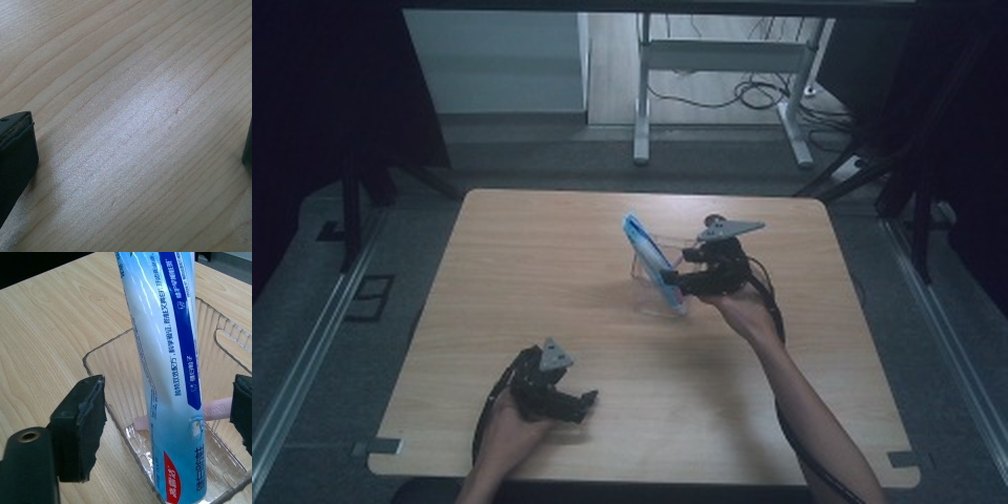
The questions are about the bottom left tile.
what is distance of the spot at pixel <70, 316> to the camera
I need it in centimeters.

36.0

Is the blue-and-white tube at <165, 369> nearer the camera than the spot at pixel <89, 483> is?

yes

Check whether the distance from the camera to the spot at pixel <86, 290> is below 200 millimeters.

no

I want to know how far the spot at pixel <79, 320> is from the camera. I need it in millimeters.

351

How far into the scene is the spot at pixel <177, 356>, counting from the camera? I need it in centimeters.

12.7

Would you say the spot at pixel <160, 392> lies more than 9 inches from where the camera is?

no

